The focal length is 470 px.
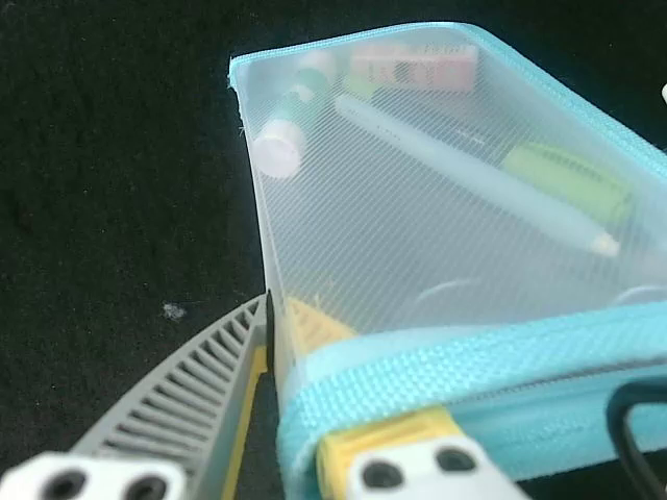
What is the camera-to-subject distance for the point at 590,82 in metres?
0.310

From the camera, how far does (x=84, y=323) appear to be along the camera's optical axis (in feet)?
0.899

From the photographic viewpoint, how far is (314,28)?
0.331 meters

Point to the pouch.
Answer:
[418, 240]

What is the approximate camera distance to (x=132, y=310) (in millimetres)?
275

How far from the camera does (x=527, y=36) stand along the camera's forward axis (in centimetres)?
31.7

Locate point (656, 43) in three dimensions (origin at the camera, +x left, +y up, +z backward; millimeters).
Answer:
(-214, 138, -310)

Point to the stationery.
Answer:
(469, 166)

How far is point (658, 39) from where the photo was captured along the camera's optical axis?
311 mm

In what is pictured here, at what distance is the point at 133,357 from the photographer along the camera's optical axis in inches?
10.62

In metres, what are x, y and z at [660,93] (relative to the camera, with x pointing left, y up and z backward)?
(-0.213, 0.103, -0.307)

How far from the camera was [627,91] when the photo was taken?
30.8cm

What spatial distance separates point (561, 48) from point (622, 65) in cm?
4.1
